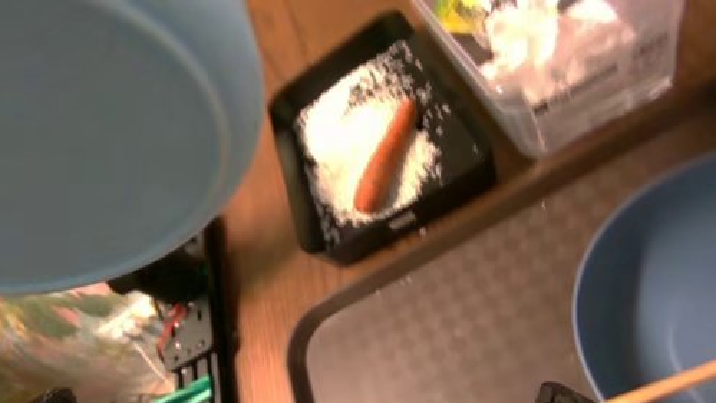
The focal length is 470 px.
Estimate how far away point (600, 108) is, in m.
0.332
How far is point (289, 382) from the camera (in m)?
0.398
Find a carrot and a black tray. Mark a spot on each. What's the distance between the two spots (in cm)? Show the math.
Carrot: pixel (388, 157), depth ≈ 44.1 cm
Black tray: pixel (467, 177), depth ≈ 36.8 cm
Difference in the image plane ≈ 5.7 cm
Depth difference = 44.1 - 36.8 = 7.3 cm
Distance = √(difference in the image plane² + depth difference²) = √(5.7² + 7.3²) = 9.3 cm
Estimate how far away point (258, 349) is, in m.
0.458
